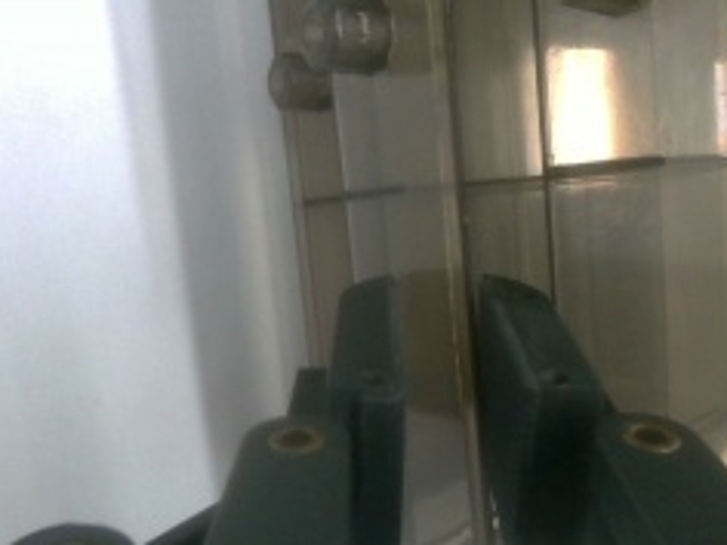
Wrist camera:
Tell me the distance from the camera to the spot at (577, 478). Give it in m. A rough figure will do. Just the number. 0.07
Report the depth value at the spot at (294, 232). Give it in m. A rough figure will do. Just the number. 0.15
Determine the additional camera distance of the spot at (56, 411) over the spot at (589, 4). Give it in m. A rough figure will do. Just the number. 0.05
What's the camera depth reading for the spot at (247, 374)? Give it in m. A rough figure will do. Just the number. 0.15
What's the camera's distance to the spot at (115, 469)? Give it in m. A rough figure will do. Just the number. 0.13
How far do you reckon the spot at (81, 334) is from the spot at (589, 4)? Give it in m. A rough figure will do. Just the number. 0.11
Is the spot at (81, 334) less than 0.2 m out from the lens? Answer yes or no. Yes
